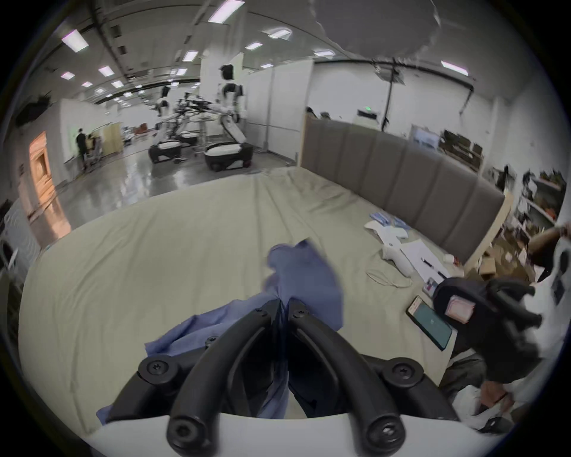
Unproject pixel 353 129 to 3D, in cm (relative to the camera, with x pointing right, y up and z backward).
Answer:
(33.7, 49.5, -70.2)

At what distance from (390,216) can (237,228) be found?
25.18 inches

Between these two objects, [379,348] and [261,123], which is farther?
[261,123]

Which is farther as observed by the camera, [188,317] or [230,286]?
[230,286]

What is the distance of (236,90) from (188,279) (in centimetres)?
231.5

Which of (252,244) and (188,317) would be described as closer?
(188,317)

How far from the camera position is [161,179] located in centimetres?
201.3

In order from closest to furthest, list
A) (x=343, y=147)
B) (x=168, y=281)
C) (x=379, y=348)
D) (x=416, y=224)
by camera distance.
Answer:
(x=379, y=348), (x=168, y=281), (x=416, y=224), (x=343, y=147)

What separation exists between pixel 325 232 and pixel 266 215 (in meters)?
0.212

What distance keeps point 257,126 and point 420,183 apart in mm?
3528

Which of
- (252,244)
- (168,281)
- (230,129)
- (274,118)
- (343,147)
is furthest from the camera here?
(274,118)

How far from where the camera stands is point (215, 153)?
203.3cm

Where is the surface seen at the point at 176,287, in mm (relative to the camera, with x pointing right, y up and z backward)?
(-253, -133, -323)

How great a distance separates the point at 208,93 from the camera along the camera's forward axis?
3.816 metres

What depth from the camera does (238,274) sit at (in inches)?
14.86

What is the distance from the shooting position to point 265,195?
0.713 meters

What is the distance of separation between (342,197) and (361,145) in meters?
0.276

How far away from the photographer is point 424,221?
1.861ft

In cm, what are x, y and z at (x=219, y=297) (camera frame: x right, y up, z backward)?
(-14.2, -14.4, -32.4)

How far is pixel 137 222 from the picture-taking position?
1.591 feet

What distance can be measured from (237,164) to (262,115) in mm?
1568

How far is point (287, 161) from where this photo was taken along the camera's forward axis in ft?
9.373

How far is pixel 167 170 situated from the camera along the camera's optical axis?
2.324 m
